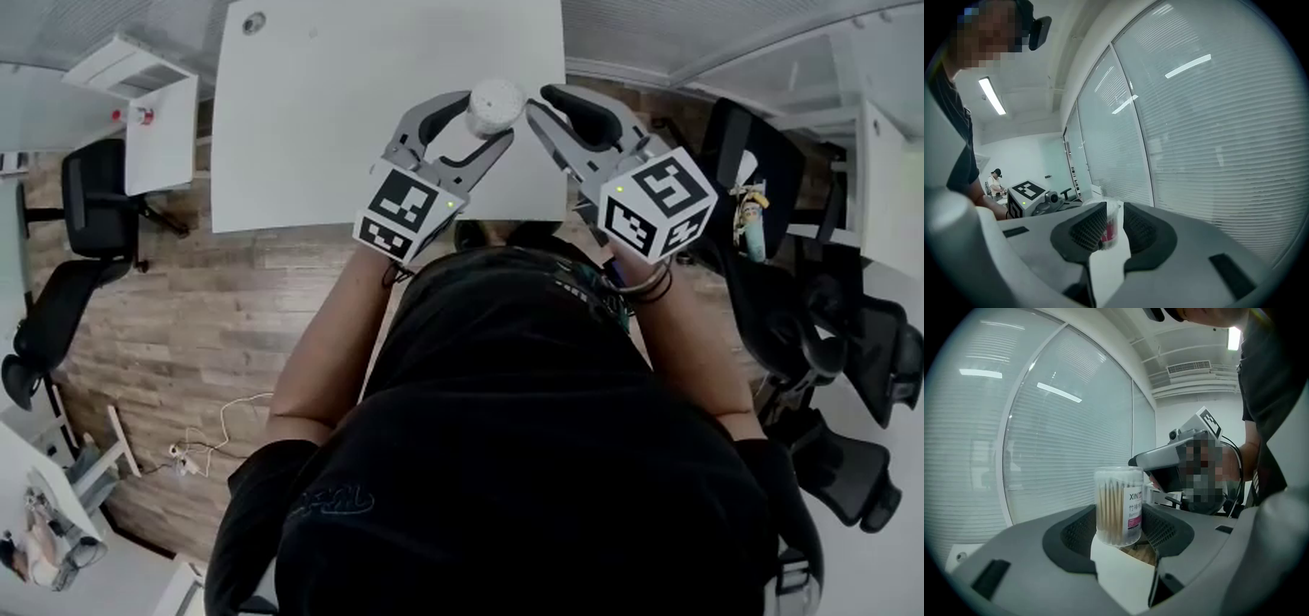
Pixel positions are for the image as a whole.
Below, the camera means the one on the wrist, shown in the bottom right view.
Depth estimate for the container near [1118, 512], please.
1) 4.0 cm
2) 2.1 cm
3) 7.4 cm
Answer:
3)
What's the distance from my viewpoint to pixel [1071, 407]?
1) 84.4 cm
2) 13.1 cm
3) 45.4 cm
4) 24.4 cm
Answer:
3)
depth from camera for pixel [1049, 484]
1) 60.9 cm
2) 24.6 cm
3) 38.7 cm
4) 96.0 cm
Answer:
3)
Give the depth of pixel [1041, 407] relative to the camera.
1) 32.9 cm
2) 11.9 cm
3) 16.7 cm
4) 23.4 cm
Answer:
1)
